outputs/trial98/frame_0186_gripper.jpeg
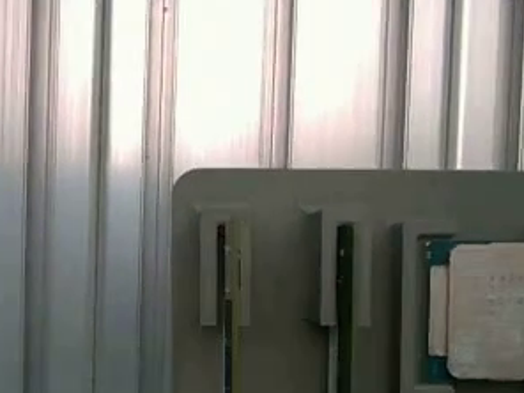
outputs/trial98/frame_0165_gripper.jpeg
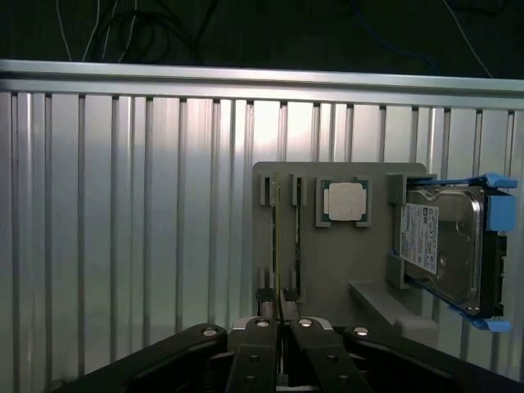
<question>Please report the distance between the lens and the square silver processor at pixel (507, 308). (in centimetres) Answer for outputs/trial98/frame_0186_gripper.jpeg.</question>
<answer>Approximately 22.5 centimetres</answer>
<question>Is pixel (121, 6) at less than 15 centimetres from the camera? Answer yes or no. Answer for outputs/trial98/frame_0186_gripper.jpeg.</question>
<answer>No</answer>
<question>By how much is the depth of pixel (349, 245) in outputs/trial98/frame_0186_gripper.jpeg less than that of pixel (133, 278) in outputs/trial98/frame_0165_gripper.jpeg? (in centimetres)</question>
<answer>17.9 centimetres</answer>
